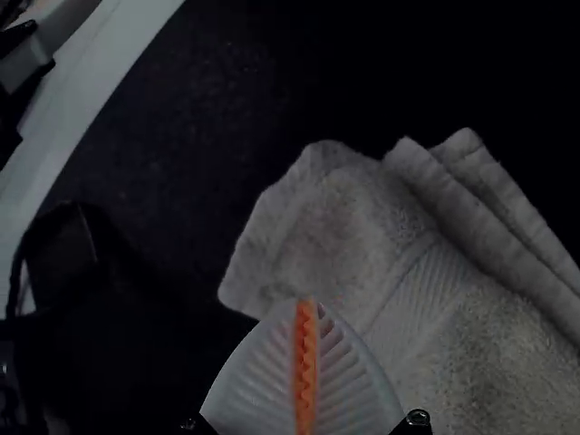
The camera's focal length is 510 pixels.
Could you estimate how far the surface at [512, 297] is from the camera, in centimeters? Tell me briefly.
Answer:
In camera coordinates, the surface at [512, 297] has a depth of 17.7 centimeters.
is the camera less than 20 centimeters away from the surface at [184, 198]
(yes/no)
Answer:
No
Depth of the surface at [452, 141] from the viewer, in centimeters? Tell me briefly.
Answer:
The distance between the lens and the surface at [452, 141] is 21.8 centimeters.
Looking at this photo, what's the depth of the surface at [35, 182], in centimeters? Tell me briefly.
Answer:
The surface at [35, 182] has a depth from the camera of 51.0 centimeters.
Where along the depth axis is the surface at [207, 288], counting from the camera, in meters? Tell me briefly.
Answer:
The surface at [207, 288] is at a depth of 0.290 meters.
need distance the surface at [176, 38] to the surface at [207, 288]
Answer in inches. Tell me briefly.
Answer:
Measured in 3D, the distance from the surface at [176, 38] to the surface at [207, 288] is 9.2 inches.
